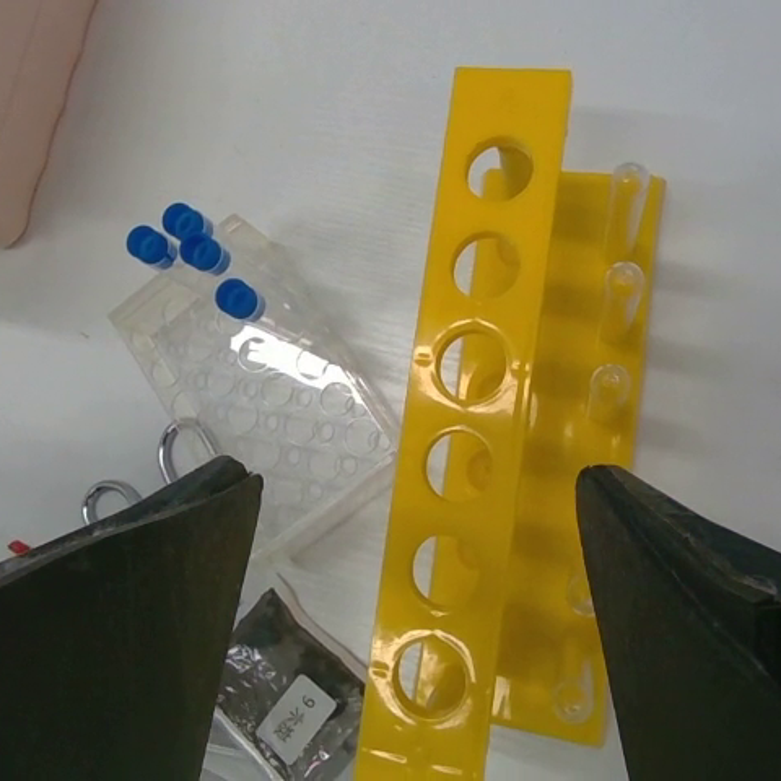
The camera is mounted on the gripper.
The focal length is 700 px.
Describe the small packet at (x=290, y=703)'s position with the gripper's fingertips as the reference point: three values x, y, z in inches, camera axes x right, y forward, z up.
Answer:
-2.1, 5.5, -4.4
